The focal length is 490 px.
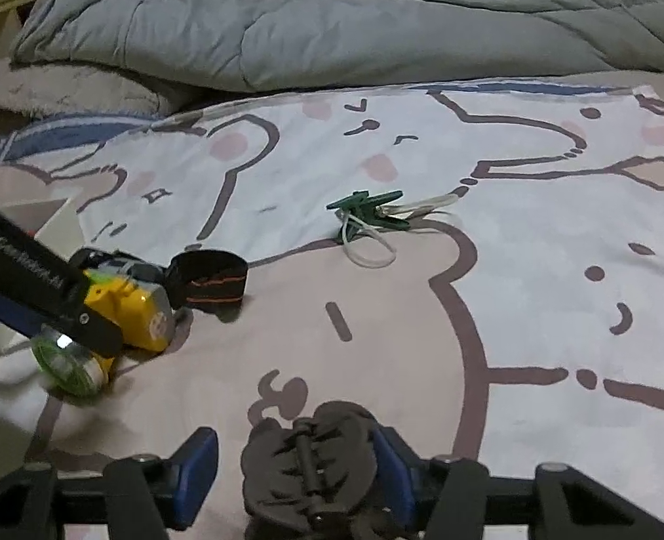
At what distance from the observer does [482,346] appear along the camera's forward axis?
243mm

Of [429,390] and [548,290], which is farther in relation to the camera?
[548,290]

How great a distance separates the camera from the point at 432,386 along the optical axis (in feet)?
0.743

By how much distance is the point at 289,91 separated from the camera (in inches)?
28.87

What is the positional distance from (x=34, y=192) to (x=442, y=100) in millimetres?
507

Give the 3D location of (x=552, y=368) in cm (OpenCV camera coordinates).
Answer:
(11.1, 4.7, 22.4)

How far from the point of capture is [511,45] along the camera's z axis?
2.080 ft

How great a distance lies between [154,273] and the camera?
28.2 cm

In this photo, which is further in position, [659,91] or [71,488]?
[659,91]

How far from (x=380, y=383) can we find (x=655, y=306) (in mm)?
174

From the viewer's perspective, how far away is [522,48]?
0.632 metres

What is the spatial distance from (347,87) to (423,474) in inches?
27.33

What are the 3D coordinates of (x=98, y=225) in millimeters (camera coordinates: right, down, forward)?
(-234, -49, 455)

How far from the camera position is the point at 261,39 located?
0.694 metres

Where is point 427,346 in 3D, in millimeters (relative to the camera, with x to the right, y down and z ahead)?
(50, 39, 250)

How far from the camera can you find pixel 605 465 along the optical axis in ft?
0.575

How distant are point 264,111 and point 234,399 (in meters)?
0.383

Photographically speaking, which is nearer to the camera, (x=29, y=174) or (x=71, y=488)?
(x=71, y=488)

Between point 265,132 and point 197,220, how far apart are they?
146 mm

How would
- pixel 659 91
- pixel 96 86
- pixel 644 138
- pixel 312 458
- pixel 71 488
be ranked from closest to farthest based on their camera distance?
1. pixel 71 488
2. pixel 312 458
3. pixel 644 138
4. pixel 659 91
5. pixel 96 86

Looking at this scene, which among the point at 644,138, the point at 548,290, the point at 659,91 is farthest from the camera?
the point at 659,91

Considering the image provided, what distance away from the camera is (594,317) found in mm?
250

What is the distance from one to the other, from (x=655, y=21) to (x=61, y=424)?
908 millimetres
